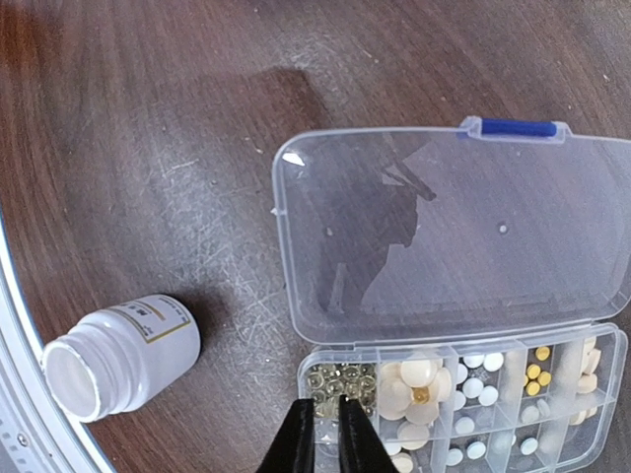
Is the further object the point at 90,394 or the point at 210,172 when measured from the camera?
the point at 210,172

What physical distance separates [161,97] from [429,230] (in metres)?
0.122

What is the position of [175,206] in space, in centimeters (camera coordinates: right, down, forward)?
(-5.7, -1.1, 12.3)

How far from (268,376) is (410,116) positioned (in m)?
0.111

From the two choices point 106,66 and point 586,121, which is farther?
point 106,66

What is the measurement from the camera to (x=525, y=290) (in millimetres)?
109

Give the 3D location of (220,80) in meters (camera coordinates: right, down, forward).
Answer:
(-0.040, -0.062, 0.122)

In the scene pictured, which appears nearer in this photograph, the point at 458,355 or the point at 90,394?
the point at 90,394

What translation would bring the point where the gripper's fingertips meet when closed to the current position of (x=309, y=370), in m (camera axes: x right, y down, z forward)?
(-0.005, -0.009, 0.013)

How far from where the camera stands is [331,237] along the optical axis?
117 mm

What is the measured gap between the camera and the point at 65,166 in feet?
0.428

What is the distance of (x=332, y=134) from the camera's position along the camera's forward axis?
11.7 centimetres

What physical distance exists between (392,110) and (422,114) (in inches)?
0.44

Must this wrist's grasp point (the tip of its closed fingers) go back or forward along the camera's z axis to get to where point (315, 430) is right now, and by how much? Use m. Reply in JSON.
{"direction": "back", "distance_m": 0.019}

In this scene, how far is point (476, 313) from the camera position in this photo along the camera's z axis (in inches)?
4.38

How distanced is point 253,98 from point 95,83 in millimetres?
90

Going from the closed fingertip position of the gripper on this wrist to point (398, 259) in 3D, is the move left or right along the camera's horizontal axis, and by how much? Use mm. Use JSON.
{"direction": "right", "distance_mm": 26}

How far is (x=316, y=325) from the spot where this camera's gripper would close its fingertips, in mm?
33

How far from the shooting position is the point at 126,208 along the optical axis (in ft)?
0.413

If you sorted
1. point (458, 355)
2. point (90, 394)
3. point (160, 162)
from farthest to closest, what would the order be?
point (160, 162) > point (458, 355) > point (90, 394)

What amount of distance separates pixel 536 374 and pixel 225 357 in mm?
124

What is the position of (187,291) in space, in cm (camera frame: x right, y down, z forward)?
(-5.2, 2.2, 12.3)

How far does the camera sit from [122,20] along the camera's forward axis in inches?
5.03

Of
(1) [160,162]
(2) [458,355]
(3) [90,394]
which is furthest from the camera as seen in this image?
(1) [160,162]

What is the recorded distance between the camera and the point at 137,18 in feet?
0.416

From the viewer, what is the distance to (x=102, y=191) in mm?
128

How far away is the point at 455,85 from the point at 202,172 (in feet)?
0.337
